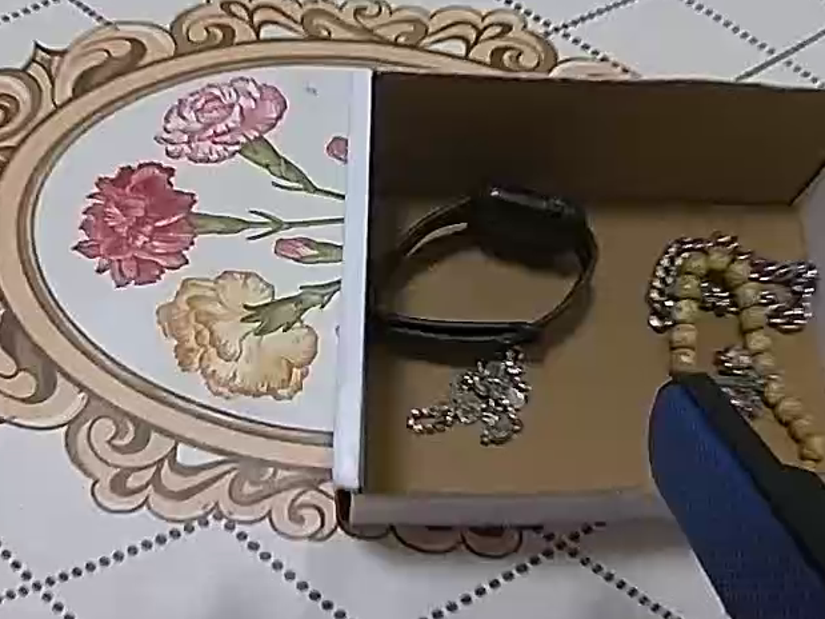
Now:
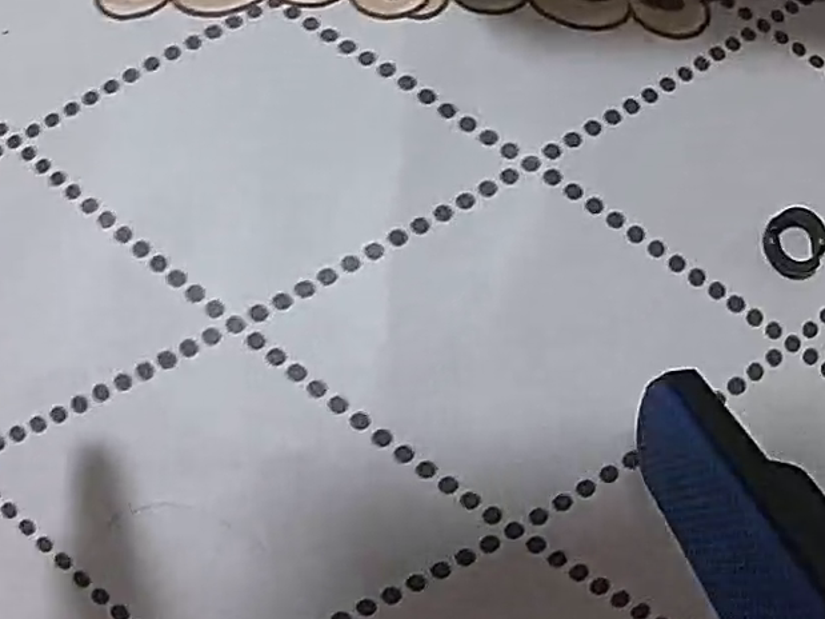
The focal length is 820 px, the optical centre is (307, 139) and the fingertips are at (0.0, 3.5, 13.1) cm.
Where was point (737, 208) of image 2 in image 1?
out of view
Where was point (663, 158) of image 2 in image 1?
out of view
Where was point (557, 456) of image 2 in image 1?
out of view
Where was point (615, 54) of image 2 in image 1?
[448, 569]
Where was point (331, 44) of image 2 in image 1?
[254, 553]
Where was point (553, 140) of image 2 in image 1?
out of view
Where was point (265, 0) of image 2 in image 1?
[211, 514]
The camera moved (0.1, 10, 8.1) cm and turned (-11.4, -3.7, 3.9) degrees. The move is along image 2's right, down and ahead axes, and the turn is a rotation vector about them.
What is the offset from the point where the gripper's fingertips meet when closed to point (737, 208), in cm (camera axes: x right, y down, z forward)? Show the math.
Match in image 1: out of view, so can't triangulate
Depth by eye ≈ 14.7 cm
Right of the camera ≈ 8.6 cm
Down from the camera ≈ 1.4 cm
From the fingertips = (right, down, depth) − fingertips = (8.6, 1.4, 14.7) − (0.0, 3.5, 13.1) = (8.6, -2.1, 1.6) cm
Between the fingers? no
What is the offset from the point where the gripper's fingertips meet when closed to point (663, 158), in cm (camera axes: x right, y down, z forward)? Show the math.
Match in image 1: out of view, so can't triangulate
Depth by eye ≈ 15.3 cm
Right of the camera ≈ 7.1 cm
Down from the camera ≈ 0.4 cm
From the fingertips = (right, down, depth) − fingertips = (7.1, 0.4, 15.3) − (0.0, 3.5, 13.1) = (7.1, -3.1, 2.2) cm
Between the fingers? no
